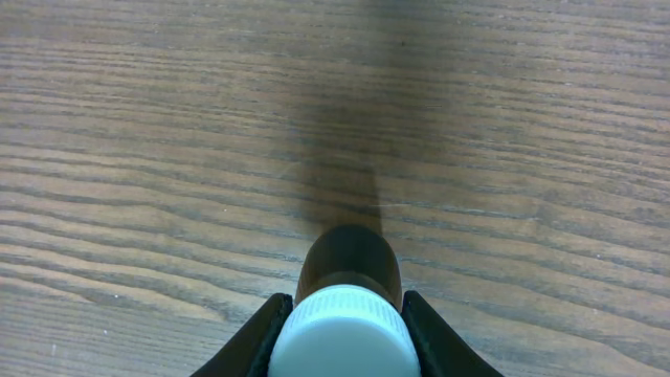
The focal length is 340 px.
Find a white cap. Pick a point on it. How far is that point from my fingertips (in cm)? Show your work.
Where the fingertips would meet: at (334, 309), depth ≈ 9.5 cm
White cap: at (342, 338), depth ≈ 6.4 cm
Forward = object depth − fingertip depth = 6.4 − 9.5 = -3.1 cm
Right of the fingertips ≈ 0.2 cm
Down from the fingertips ≈ -0.5 cm
Total distance = √(forward² + right² + down²) = √((-3.1)² + 0.2² + (-0.5)²) = 3.1 cm
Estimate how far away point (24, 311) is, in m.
0.19
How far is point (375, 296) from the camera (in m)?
0.07
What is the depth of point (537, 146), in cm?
16.9
